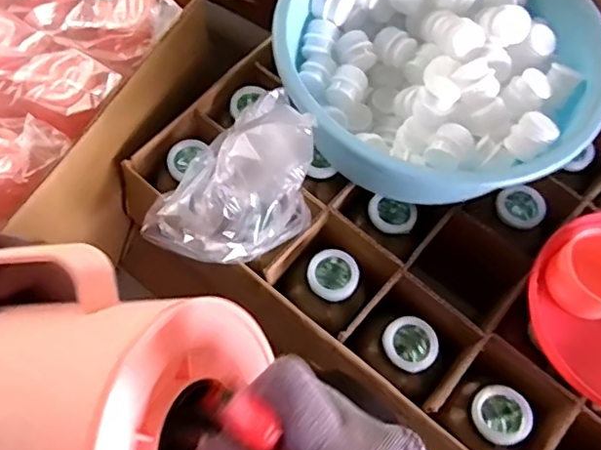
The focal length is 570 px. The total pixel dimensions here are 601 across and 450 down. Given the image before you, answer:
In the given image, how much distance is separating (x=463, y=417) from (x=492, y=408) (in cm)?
3.2

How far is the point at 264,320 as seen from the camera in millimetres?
644

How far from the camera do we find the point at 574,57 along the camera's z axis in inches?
27.27

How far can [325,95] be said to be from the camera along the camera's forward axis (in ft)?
2.29

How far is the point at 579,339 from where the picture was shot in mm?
661

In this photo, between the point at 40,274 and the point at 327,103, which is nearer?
the point at 40,274

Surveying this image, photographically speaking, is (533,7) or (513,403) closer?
(513,403)

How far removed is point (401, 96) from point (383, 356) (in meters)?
0.31

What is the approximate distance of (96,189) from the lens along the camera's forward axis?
692mm

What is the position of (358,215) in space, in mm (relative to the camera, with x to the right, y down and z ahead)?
(74, -12, 755)

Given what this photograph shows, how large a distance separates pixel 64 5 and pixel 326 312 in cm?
51.8

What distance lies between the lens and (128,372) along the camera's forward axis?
0.20 meters

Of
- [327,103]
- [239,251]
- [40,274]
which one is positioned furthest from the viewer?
[327,103]

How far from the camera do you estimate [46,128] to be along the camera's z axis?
64.5 cm

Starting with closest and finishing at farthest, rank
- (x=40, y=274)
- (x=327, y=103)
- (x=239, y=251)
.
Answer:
(x=40, y=274), (x=239, y=251), (x=327, y=103)

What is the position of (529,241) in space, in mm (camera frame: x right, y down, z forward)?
(292, 22, 760)

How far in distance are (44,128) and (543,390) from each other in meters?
0.65

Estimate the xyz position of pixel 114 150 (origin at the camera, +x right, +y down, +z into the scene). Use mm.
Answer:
(-233, -92, 698)

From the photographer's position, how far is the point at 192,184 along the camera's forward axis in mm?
618

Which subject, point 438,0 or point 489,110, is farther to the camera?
point 438,0

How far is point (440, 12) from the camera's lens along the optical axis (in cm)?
72.7

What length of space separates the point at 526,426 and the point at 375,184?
31.7cm

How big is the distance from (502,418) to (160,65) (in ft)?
1.89
